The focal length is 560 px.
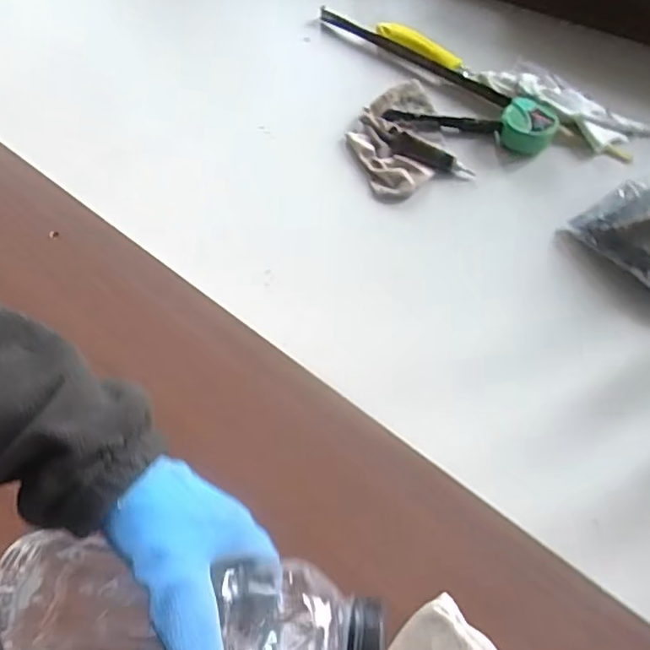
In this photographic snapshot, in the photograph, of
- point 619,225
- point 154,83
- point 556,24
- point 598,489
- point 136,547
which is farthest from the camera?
point 154,83

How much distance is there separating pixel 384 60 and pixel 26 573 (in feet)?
2.463

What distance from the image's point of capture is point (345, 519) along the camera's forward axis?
529 millimetres

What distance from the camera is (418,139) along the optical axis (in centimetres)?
70.3

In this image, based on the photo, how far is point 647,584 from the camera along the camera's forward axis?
482 mm

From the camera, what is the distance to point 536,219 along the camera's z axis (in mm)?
651

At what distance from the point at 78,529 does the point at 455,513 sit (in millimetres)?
325

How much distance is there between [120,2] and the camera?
111.5 cm

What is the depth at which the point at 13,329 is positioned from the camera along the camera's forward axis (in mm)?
326

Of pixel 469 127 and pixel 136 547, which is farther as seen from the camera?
pixel 469 127

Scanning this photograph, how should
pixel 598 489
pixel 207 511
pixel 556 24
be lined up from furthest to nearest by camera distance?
pixel 556 24, pixel 598 489, pixel 207 511

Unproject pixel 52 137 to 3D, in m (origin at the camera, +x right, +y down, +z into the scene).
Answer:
(-0.585, -0.403, 1.195)

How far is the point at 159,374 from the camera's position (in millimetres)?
579

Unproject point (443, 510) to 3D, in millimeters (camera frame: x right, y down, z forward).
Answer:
(108, 169, 508)

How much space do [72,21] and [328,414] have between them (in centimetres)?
109.6

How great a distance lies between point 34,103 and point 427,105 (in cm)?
90.4

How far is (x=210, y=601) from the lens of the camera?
0.282m

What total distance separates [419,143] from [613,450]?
0.413 meters

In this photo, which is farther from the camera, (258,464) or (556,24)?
(556,24)

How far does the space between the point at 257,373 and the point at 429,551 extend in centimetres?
23.6

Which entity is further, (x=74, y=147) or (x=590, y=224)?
(x=74, y=147)

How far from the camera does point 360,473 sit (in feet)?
1.755

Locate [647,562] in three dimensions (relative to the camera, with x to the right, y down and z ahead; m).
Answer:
(0.284, 0.209, 0.489)
